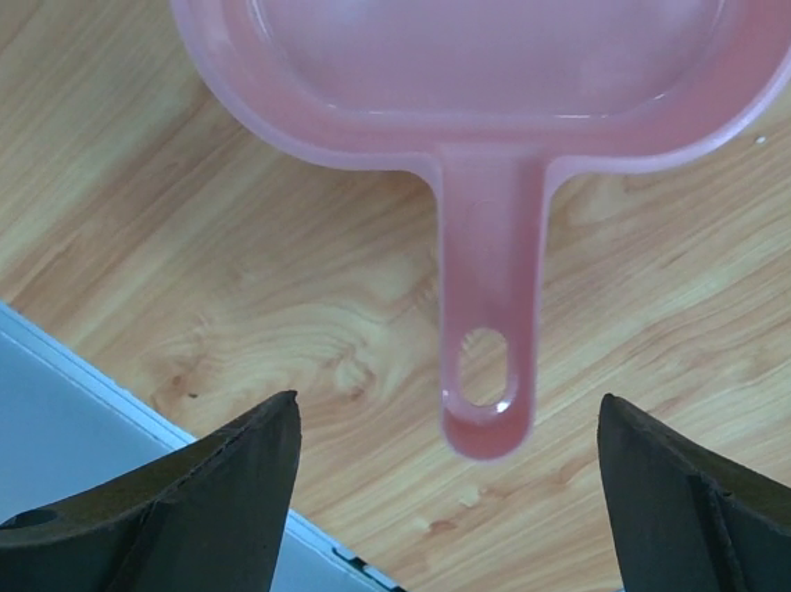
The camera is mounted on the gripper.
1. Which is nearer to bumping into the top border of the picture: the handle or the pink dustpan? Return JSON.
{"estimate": "the pink dustpan"}
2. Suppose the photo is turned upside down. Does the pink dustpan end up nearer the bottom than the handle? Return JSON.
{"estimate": "yes"}
